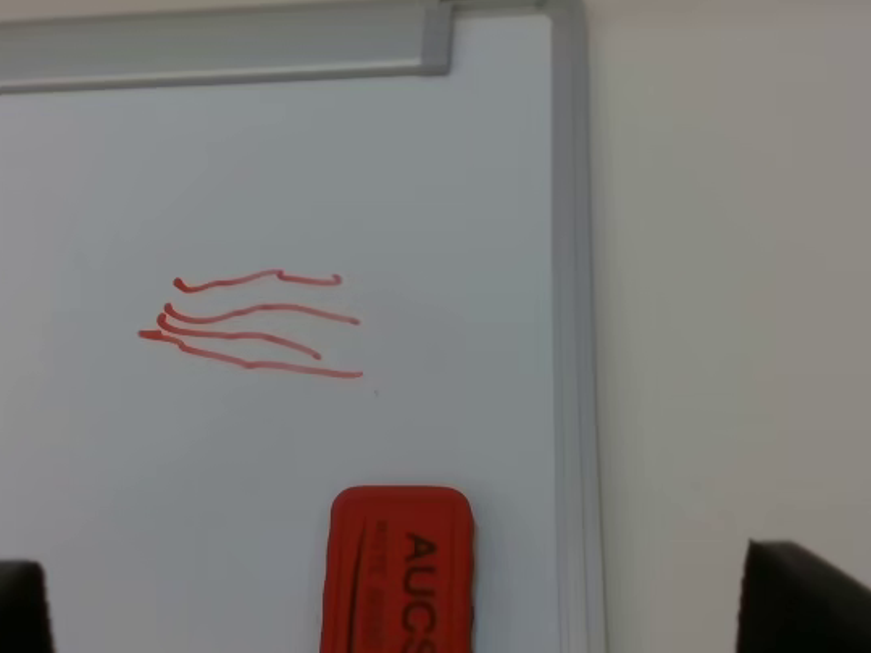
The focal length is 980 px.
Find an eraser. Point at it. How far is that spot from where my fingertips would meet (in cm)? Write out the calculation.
Where the fingertips would meet: at (387, 595), depth ≈ 12.0 cm
Eraser: at (397, 605), depth ≈ 38.1 cm
Forward = object depth - fingertip depth = 38.1 - 12.0 = 26.1 cm
Right of the fingertips ≈ 0.9 cm
Down from the fingertips ≈ 6.9 cm
Distance = √(forward² + right² + down²) = √(26.1² + 0.9² + 6.9²) = 27.0 cm
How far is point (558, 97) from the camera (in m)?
0.502
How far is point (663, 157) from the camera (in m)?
0.486
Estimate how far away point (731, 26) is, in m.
0.516
